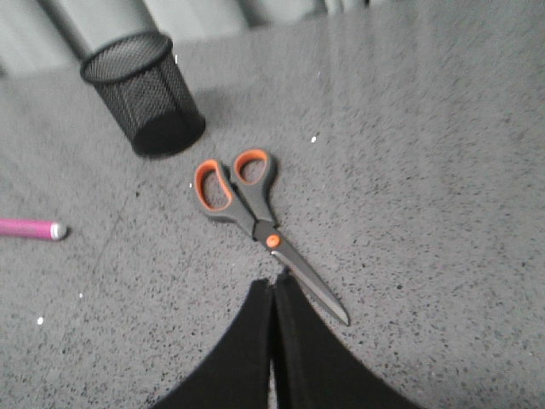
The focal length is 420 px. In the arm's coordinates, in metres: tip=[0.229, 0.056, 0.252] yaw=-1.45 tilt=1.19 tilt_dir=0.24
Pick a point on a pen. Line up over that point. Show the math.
Pen: at (20, 227)
Where the gripper would land: below the picture
Offset right in the picture: about -0.274 m
Offset up in the picture: about 0.200 m
Picture right, in the arm's axes = (cos(yaw), sin(yaw)) = (cos(-1.45), sin(-1.45)) = (0.121, -0.993)
Picture up, in the arm's axes = (-sin(yaw), cos(yaw)) = (0.993, 0.121)
Move = offset right * picture right + offset up * picture up = -0.274 * (0.121, -0.993) + 0.200 * (0.993, 0.121) = (0.165, 0.296) m
Goal = tip + move = (0.229, 0.056) + (0.165, 0.296) = (0.394, 0.352) m
Length of the move = sqrt(0.165^2 + 0.296^2) = 0.339 m
Lined up before the move (within 0.02 m)? 0.339 >= 0.02, so no
